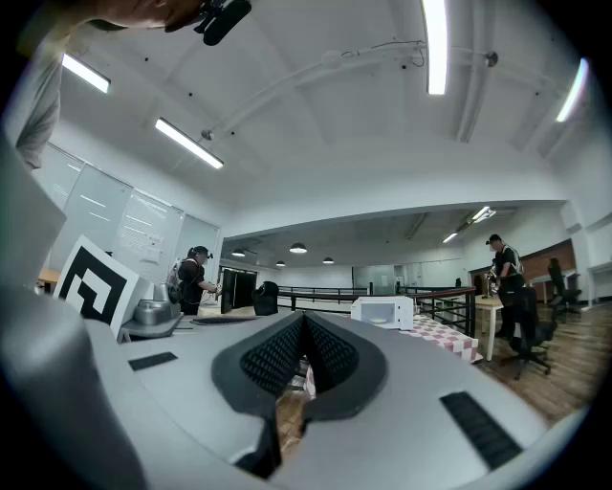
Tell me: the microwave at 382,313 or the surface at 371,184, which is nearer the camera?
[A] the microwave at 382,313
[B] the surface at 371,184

[A]

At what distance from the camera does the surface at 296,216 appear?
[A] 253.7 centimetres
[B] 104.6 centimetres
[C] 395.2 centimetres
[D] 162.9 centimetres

[A]

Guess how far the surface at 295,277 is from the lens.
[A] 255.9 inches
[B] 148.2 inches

[A]

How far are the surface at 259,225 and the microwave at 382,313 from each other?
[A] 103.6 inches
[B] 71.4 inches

[A]

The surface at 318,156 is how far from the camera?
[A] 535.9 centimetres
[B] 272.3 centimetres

[B]

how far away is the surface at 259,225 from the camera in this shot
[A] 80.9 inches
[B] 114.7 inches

[B]

